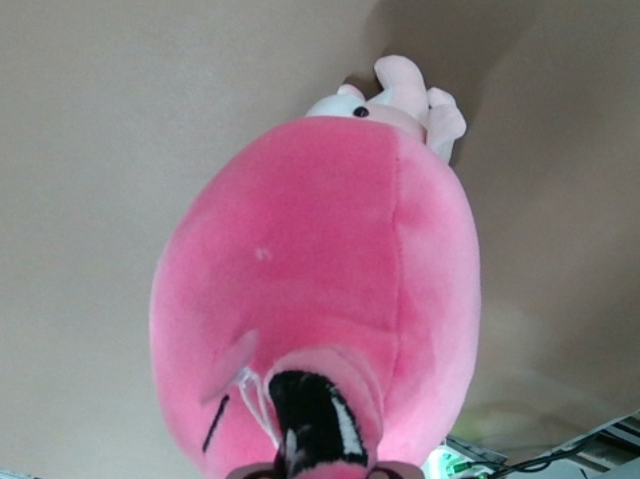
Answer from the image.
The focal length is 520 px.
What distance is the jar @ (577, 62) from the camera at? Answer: no jar in this image
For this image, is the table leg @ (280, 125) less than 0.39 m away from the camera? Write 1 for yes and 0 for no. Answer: no table leg in view
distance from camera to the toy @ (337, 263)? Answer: 0.160 m
